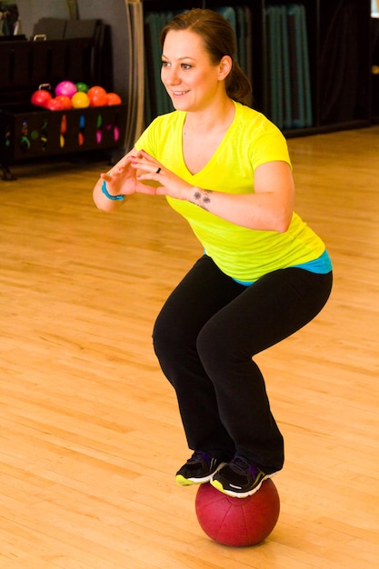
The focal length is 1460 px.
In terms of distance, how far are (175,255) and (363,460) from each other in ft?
10.7

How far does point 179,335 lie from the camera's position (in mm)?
3090

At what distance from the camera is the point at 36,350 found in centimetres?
518

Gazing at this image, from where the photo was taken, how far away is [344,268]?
6563 millimetres

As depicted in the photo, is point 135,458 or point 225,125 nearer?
point 225,125

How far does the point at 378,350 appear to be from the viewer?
199 inches

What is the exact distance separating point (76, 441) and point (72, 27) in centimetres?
682

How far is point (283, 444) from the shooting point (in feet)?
10.2

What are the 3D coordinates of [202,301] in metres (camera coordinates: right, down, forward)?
(0.03, 0.04, 3.16)

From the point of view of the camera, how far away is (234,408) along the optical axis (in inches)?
119

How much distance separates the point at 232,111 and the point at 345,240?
13.8 feet

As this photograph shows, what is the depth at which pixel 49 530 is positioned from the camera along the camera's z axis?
333 centimetres

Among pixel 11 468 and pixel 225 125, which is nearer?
pixel 225 125

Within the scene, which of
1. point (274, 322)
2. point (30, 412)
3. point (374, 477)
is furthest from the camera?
point (30, 412)

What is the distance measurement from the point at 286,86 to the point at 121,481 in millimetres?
8675

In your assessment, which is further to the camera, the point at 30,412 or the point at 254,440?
the point at 30,412

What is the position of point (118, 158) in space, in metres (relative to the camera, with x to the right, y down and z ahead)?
(-0.51, -0.91, 10.54)

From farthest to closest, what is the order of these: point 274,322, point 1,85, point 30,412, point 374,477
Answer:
point 1,85, point 30,412, point 374,477, point 274,322

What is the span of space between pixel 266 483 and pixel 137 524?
366 mm

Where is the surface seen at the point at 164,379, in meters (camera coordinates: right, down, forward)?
(-0.08, 0.31, 4.73)

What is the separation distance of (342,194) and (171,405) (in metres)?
4.69

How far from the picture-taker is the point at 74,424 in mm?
4227

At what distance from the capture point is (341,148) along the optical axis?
1150cm
